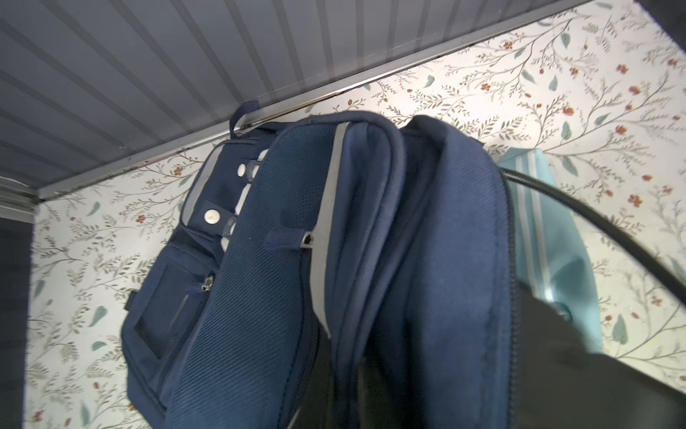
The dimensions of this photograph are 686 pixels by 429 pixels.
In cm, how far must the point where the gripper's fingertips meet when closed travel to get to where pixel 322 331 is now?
1.2

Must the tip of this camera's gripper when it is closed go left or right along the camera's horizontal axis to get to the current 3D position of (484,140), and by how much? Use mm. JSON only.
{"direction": "right", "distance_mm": 223}

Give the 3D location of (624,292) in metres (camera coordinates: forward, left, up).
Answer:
(0.305, -0.359, -0.093)

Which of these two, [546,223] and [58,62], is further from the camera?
[58,62]

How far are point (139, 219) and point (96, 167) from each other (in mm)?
156

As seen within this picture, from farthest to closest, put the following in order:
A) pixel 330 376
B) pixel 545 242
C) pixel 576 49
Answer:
pixel 576 49 > pixel 545 242 > pixel 330 376

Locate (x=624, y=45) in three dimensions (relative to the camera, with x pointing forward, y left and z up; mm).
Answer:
(397, -467, 261)

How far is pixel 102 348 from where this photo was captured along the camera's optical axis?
0.344m

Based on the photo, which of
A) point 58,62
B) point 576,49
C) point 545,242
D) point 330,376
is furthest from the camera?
point 576,49

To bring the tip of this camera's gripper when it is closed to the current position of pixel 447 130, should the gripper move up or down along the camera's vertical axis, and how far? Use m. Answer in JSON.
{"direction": "up", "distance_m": 0.079}

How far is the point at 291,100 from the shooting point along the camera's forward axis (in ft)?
1.434

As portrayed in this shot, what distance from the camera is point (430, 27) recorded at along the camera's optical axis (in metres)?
0.413

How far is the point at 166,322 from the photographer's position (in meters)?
0.277

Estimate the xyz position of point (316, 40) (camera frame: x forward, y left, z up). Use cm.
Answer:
(37.2, 4.2, 25.1)

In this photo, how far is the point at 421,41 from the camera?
433 millimetres

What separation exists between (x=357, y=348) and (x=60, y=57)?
0.465m

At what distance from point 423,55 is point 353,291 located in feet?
1.566

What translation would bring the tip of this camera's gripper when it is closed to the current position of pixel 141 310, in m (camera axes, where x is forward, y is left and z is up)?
(0.189, 0.237, -0.056)

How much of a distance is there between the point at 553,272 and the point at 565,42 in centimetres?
39.6

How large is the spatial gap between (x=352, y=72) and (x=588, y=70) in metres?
0.390

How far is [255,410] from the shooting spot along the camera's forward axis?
109 millimetres

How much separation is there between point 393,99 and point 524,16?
0.931ft

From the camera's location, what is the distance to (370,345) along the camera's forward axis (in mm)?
80

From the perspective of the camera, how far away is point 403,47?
1.414 ft

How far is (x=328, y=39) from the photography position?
1.238ft

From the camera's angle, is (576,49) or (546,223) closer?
(546,223)

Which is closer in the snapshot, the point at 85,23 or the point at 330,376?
the point at 330,376
